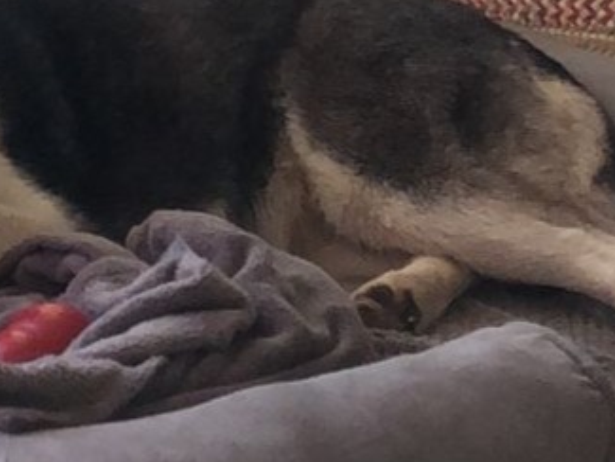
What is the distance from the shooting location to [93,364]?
66.5 inches

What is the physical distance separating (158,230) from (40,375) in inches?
19.9

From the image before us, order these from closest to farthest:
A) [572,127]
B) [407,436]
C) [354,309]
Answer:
[407,436] → [354,309] → [572,127]

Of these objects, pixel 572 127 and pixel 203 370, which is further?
pixel 572 127

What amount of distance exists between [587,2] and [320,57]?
0.59 meters

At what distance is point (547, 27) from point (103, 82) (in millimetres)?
841

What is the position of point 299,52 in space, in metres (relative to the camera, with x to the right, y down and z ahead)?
(-0.01, -0.24, 2.50)

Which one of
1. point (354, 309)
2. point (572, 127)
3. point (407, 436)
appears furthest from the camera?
point (572, 127)

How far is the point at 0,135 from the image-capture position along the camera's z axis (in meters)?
2.27

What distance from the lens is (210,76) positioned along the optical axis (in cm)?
247

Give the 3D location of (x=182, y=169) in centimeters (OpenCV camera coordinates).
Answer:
(-16, -8, 242)

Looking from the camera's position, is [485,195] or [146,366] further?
[485,195]

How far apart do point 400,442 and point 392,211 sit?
75 centimetres

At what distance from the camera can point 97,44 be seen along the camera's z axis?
95.8 inches

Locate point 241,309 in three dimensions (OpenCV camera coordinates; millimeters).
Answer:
(-67, 79, 1851)

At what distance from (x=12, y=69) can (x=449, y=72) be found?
1.88 feet

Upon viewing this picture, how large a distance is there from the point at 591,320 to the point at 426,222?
244 mm

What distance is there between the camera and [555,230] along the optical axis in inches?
91.9

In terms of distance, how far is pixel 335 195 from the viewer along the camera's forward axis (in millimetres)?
2440

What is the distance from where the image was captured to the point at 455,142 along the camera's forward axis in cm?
240

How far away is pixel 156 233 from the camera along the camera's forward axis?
212cm

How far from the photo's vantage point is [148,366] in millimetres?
1736

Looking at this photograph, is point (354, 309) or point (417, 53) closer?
point (354, 309)
